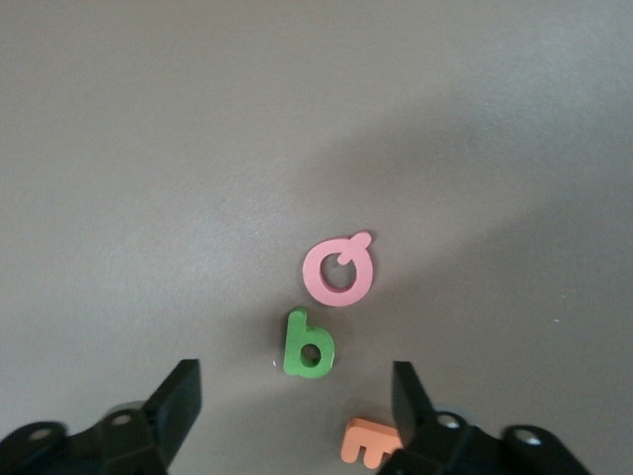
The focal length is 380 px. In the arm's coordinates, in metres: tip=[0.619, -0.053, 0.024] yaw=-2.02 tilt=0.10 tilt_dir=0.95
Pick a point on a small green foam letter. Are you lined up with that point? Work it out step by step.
Small green foam letter: at (302, 335)
Spot straight below the gripper: (303, 366)
Error right in the picture ≈ 0.000 m
Error up in the picture ≈ 0.016 m
Picture right, in the arm's axes = (cos(yaw), sin(yaw)) = (cos(-2.02), sin(-2.02)) = (-0.434, -0.901)
Picture up, in the arm's axes = (-sin(yaw), cos(yaw)) = (0.901, -0.434)
Move = error right · picture right + error up · picture up = 0.000 · (-0.434, -0.901) + 0.016 · (0.901, -0.434) = (0.014, -0.007) m
Goal = tip + move = (0.619, -0.053) + (0.014, -0.007) = (0.633, -0.060) m
Distance to move = √(0.014² + (-0.007)²) = 0.016 m
Lined up (within 0.02 m)? 0.016 < 0.02, so yes
